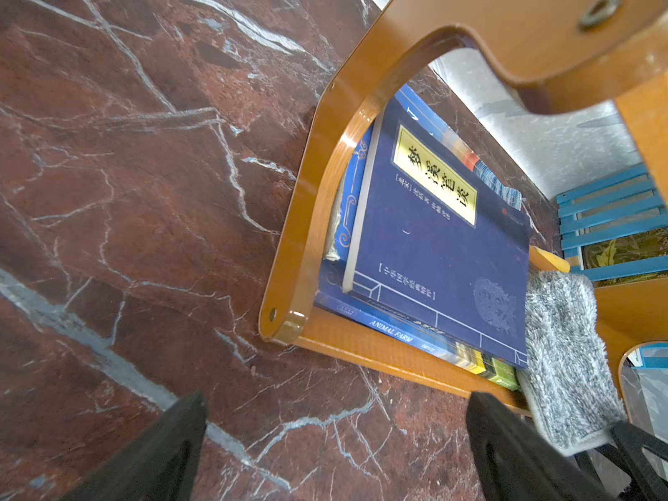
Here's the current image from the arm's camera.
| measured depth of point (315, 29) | 258 millimetres |
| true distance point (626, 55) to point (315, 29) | 266 millimetres |
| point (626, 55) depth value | 55 millimetres |
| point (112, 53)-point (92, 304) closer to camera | point (92, 304) |
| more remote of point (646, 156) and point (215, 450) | point (215, 450) |
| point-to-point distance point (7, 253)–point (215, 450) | 112 millimetres |
